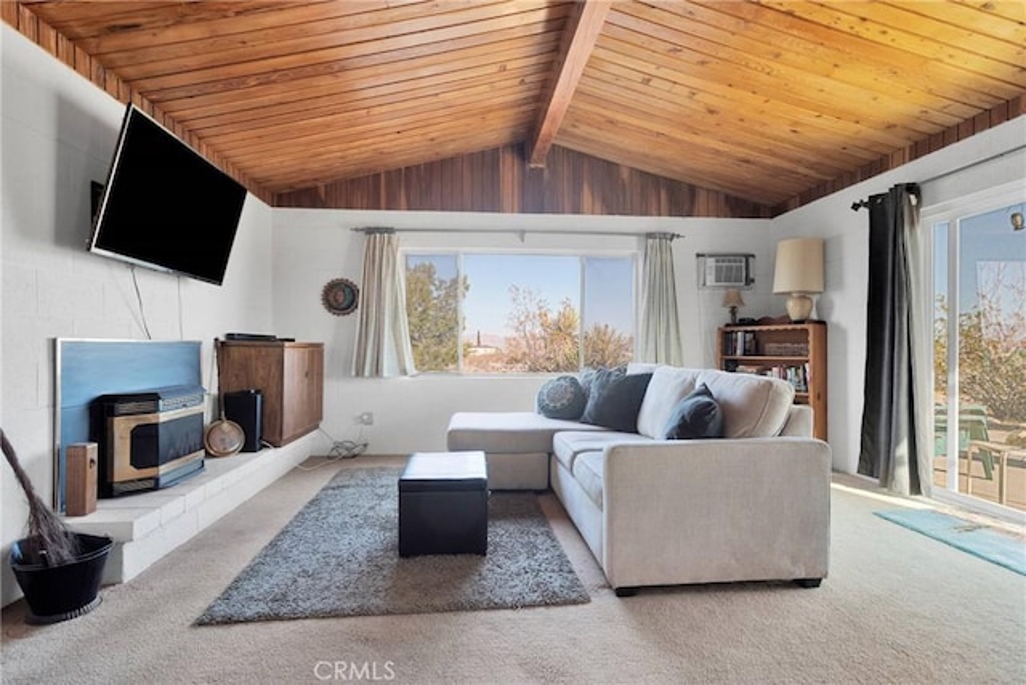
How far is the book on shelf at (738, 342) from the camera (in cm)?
493.4
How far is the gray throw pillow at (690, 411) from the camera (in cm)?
235.9
